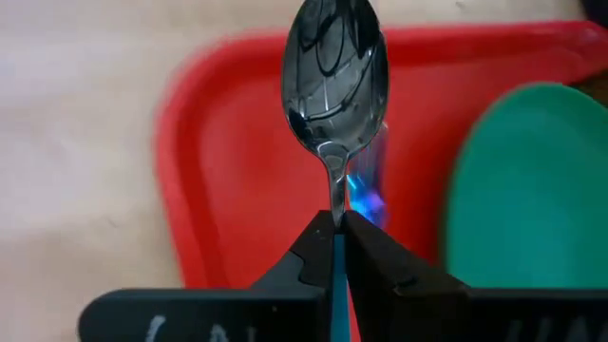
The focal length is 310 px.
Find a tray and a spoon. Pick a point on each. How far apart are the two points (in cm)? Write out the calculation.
Tray: at (243, 181), depth ~ 18.0 cm
Spoon: at (334, 82), depth ~ 10.7 cm
Gap in the image plane ~ 5.9 cm
Depth gap = 18.0 - 10.7 = 7.3 cm
Total distance = sqrt(gap in the image plane**2 + depth gap**2) = sqrt(5.9**2 + 7.3**2) = 9.4 cm
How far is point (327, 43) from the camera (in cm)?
10.6
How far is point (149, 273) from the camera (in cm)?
15.8
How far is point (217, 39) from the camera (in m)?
0.18
